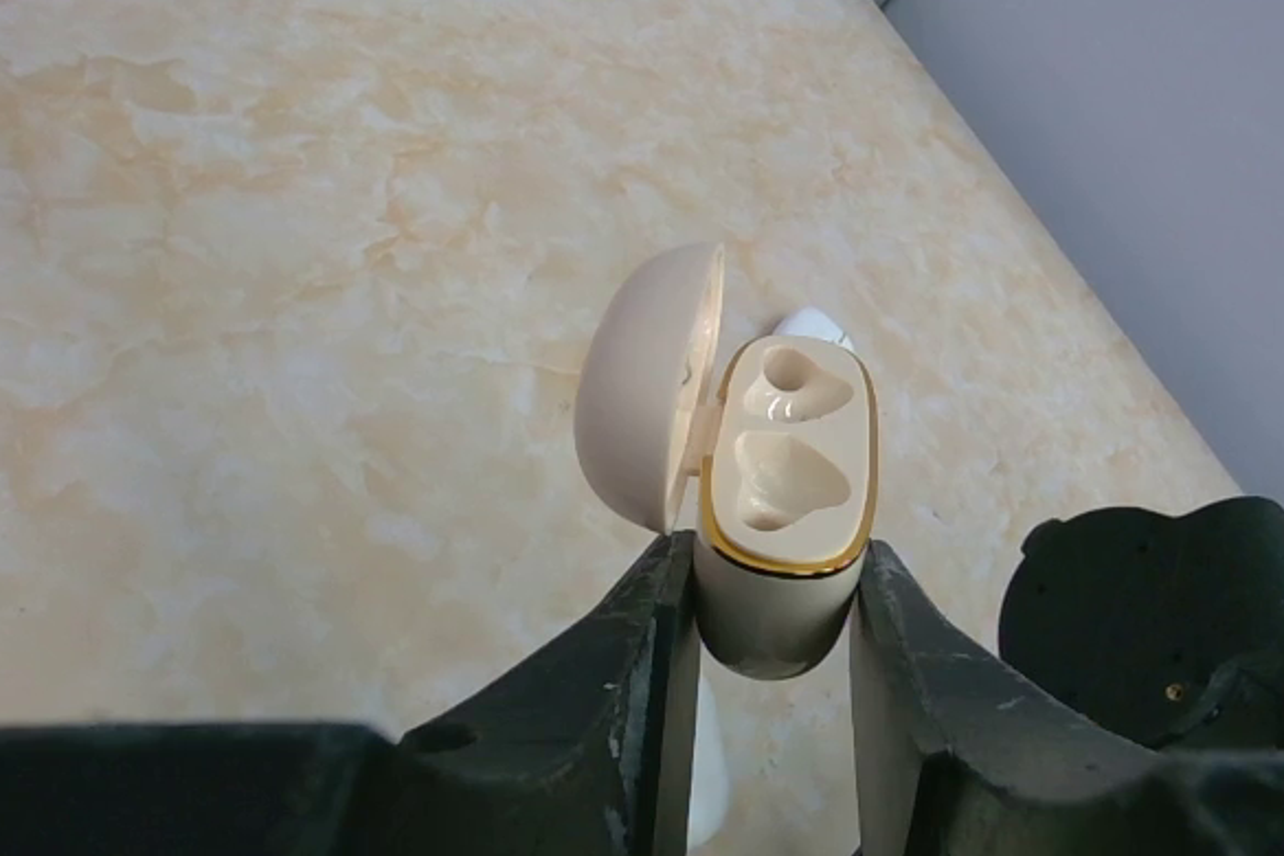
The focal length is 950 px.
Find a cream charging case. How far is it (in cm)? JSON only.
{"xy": [771, 435], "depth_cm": 12.4}
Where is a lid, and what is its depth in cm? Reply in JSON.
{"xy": [655, 341], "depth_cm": 12.0}
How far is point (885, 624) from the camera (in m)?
0.10
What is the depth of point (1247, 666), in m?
0.19
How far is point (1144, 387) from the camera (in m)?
0.78
